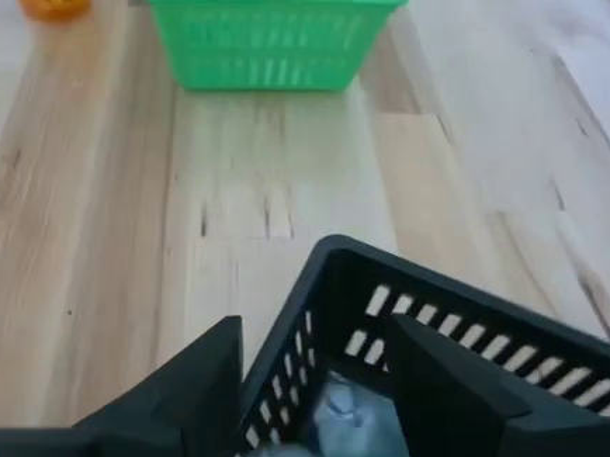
Work out how the tool tip must move in its own frame to touch the blurred pale-blue bottle at (326, 436). Answer in mm.
8 to the right, 52 down, 23 forward
Quick one: lateral offset from the jaws to the green bin at (270, 41)? Answer in mm.
10 to the left
How much more must the gripper move forward for its fingers to be level with the green bin at (270, 41)? Answer in mm.
130
Which way, up or down in the wrist camera picture, should the jaws move so they point straight at the green bin at (270, 41)?
up
